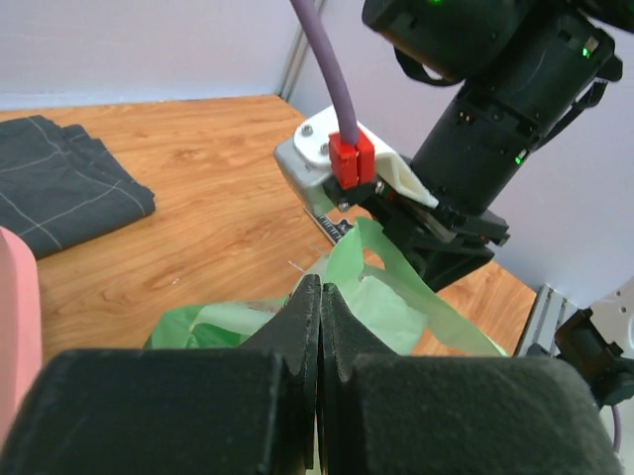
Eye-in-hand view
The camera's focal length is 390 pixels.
How far back from the lens is the surface at column 303, row 188, in cm? Round it.
Answer:
18 cm.
Distance from the surface at column 303, row 188 to the surface at column 261, row 105, in cm? Round it.
Answer:
72 cm.
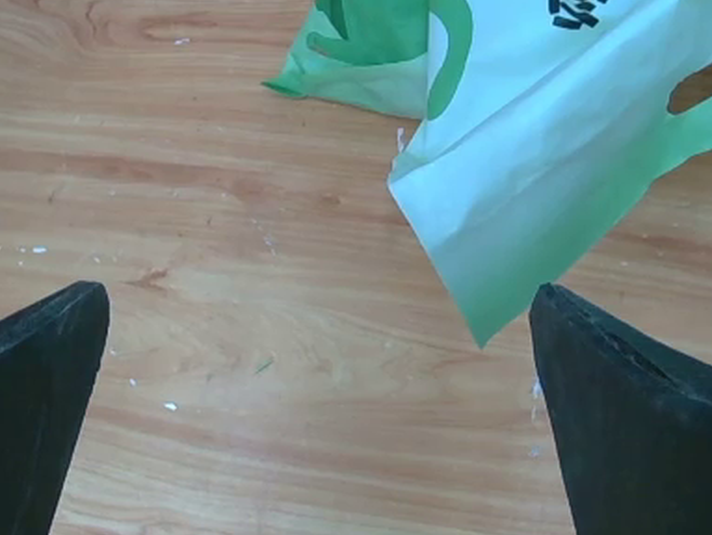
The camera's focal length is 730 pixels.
How far back from the lens is the surface at column 627, row 413, in cm? Round it.
Answer:
10 cm.
Distance from the surface at column 60, row 301 to the surface at column 90, row 186, in cm? Round it.
Answer:
31 cm.
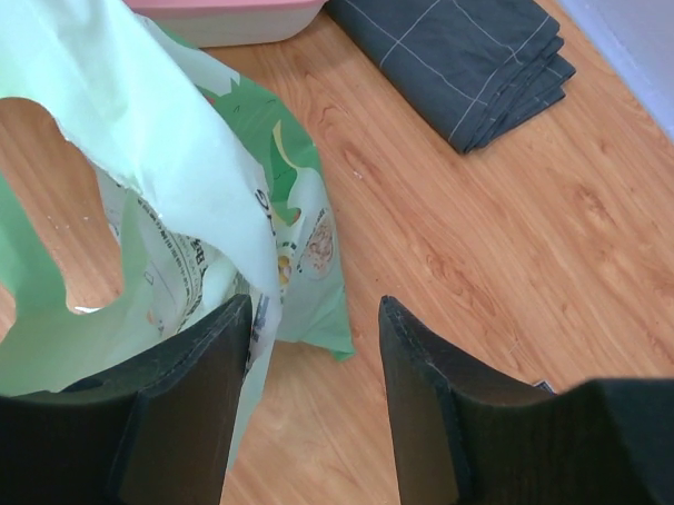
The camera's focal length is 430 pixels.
How far back from the lens is the surface at column 18, row 156, in cm? Round it.
Answer:
34 cm.
Distance from the surface at column 344, row 49 to the surface at column 211, row 37, in cm? Round it.
Answer:
13 cm.
